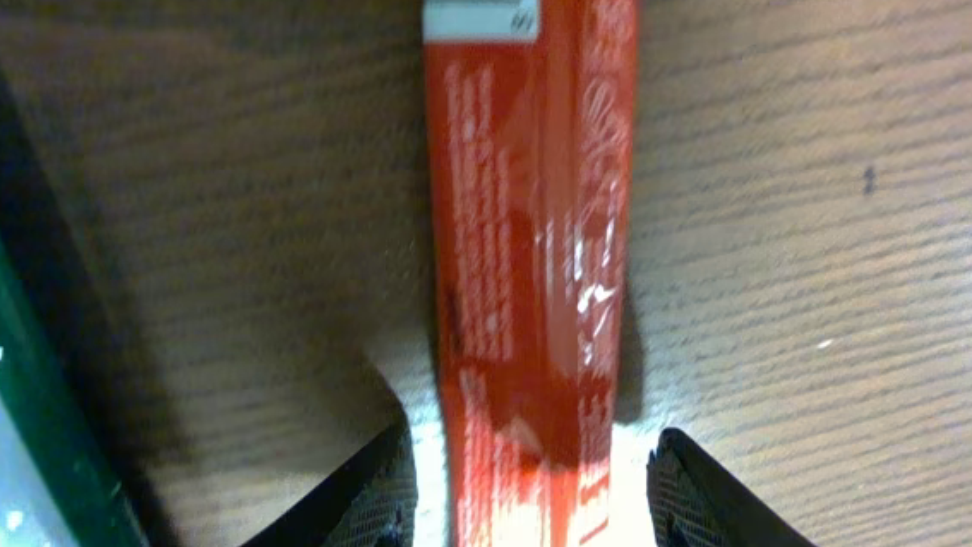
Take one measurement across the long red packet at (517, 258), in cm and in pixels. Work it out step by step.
Real size: about 2.7 cm
Edges: (438, 258), (623, 258)
Size in the image = 623 - 438 = 185 px
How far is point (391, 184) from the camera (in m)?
0.081
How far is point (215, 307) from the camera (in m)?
0.082
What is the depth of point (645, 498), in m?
0.111
